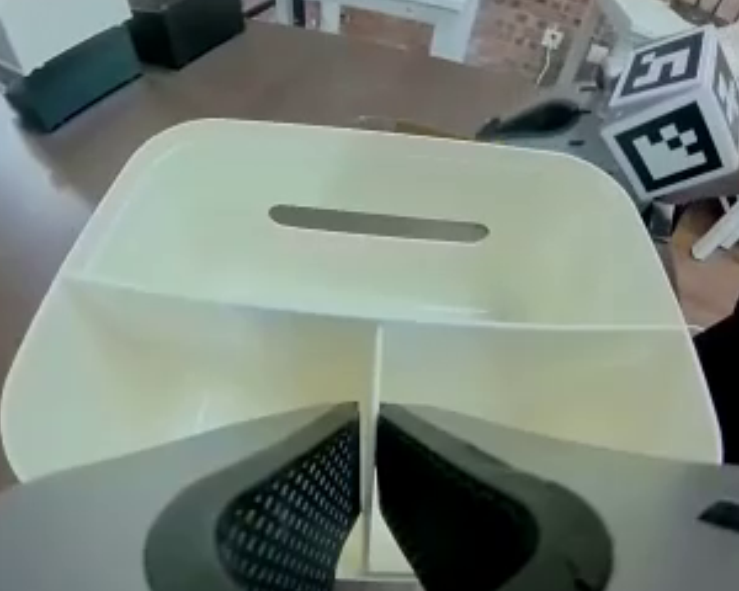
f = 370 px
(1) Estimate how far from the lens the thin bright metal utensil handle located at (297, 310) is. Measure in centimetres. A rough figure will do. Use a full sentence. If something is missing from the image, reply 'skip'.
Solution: skip
(2) The surface at (516, 33) farther than the surface at (375, 62) by? Measure in centimetres. A rough figure will do. Use a full sentence.
Solution: The camera's distance to the surface at (516, 33) is greater than its distance to the surface at (375, 62) by 98 centimeters.
(3) Which is further into the scene, the surface at (609, 294) or the surface at (373, 269)? Use a full sentence.
Solution: Of the surface at (609, 294) and the surface at (373, 269), the more distant from the viewpoint is the surface at (373, 269).
(4) Tell me how far it is between the surface at (178, 146) and the box located at (378, 262). Measure in centimetres. A rough figure will do. Use a full sentence. If something is missing from the image, reply 'skip'.
Solution: The actual distance between the surface at (178, 146) and the box located at (378, 262) is close to 12 centimeters.
